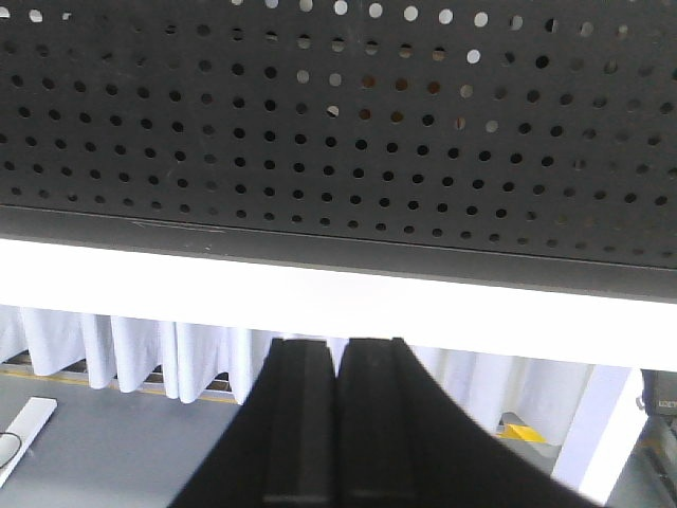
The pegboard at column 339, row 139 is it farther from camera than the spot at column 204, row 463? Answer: Yep.
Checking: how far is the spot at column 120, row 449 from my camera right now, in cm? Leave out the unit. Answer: 117.7
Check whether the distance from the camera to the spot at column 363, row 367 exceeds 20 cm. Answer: Nope.
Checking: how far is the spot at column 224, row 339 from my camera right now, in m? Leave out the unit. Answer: 1.263
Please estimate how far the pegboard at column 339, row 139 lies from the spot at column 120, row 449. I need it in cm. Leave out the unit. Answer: 115.6
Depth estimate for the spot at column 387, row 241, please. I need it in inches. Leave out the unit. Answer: 11.8
